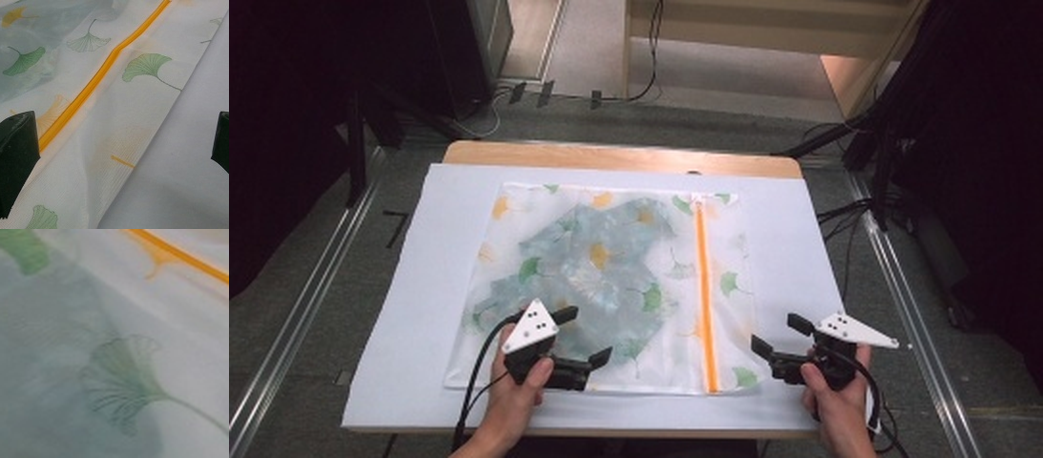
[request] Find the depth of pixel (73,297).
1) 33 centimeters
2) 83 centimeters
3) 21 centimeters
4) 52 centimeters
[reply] 3) 21 centimeters
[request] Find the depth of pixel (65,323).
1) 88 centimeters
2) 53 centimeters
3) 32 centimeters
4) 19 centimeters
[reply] 4) 19 centimeters
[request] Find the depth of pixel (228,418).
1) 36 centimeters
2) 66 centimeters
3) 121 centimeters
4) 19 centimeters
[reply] 4) 19 centimeters
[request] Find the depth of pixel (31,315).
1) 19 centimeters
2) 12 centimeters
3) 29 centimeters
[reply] 1) 19 centimeters
